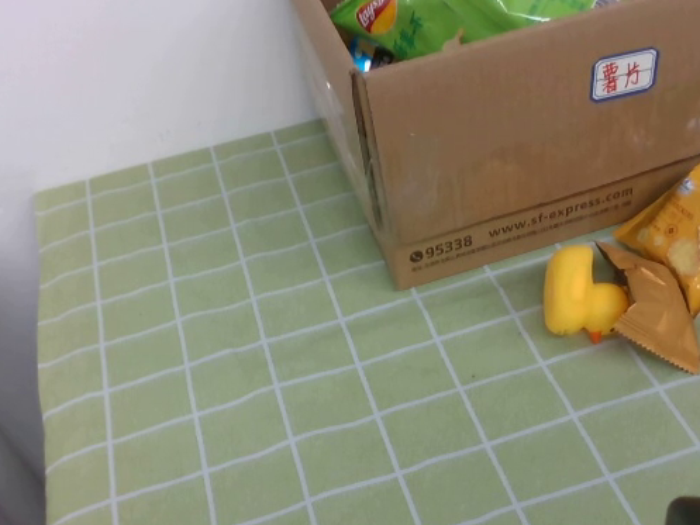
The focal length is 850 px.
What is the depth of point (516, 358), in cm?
48.1
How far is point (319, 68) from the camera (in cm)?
53.2
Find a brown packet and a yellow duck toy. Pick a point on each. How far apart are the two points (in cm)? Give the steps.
Brown packet: at (657, 321), depth ≈ 45.5 cm
Yellow duck toy: at (578, 304), depth ≈ 47.3 cm
Difference across the image ≈ 3.9 cm
Depth difference = 47.3 - 45.5 = 1.8 cm
Total distance = √(difference across the image² + depth difference²) = √(3.9² + 1.8²) = 4.3 cm
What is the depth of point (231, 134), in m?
0.667
